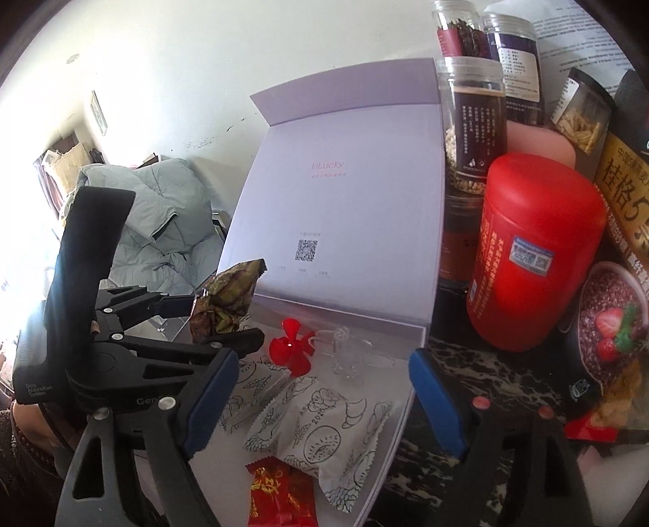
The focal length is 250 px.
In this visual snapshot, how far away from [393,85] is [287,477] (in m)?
0.362

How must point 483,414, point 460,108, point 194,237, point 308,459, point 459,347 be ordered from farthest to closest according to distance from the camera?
point 194,237, point 459,347, point 460,108, point 308,459, point 483,414

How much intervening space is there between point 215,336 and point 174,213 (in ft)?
2.258

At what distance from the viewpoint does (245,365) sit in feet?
0.616

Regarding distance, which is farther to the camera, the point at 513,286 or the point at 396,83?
the point at 396,83

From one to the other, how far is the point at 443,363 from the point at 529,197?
15.6cm

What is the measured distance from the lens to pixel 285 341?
21.6cm

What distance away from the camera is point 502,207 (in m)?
0.131

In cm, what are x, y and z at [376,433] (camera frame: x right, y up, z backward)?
(3.5, -11.2, -13.8)

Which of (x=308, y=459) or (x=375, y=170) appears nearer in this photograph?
(x=308, y=459)

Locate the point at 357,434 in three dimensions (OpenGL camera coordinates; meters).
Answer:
(0.021, -0.108, -0.134)

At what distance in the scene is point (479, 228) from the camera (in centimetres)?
19.3

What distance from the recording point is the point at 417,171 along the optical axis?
0.199 meters

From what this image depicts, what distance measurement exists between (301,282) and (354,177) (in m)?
0.107

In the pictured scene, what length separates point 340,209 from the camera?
8.68 inches

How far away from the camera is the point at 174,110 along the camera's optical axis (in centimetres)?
61.5

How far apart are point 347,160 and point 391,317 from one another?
153 millimetres

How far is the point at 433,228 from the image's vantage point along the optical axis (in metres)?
0.181

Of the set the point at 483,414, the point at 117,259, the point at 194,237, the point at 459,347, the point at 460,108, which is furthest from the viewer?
the point at 194,237

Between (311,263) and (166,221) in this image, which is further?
(166,221)

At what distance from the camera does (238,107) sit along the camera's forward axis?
0.490 m

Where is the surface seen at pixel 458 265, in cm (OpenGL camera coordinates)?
(13.5, -0.1, -23.0)

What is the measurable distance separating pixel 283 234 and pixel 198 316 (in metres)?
0.113
